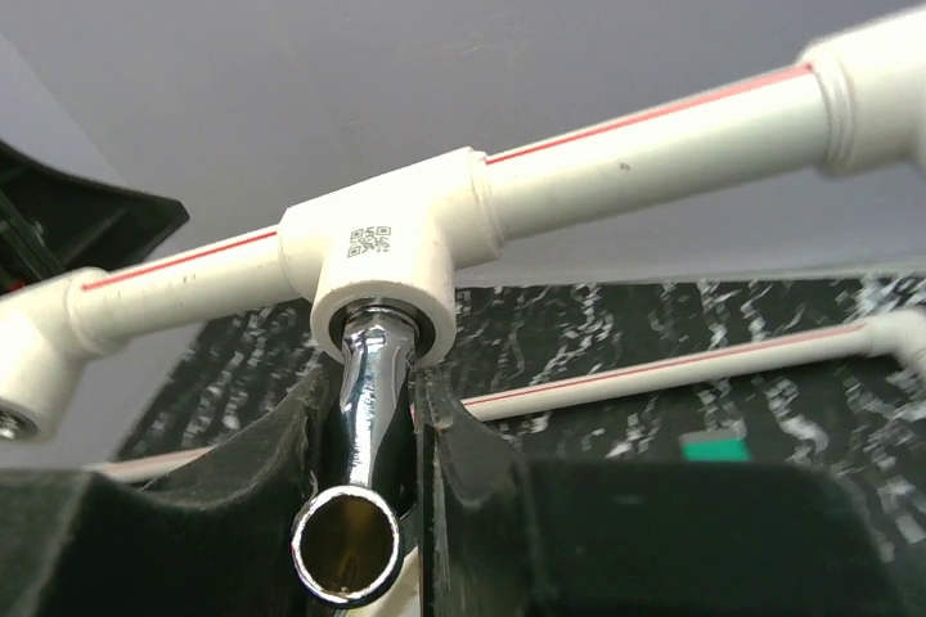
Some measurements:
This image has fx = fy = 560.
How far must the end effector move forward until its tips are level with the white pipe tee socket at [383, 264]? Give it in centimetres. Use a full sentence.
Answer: Only counting the approach direction, the white pipe tee socket at [383, 264] is forward of the fingertip plane by 1.5 centimetres.
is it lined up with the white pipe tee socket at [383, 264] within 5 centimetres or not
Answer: Yes
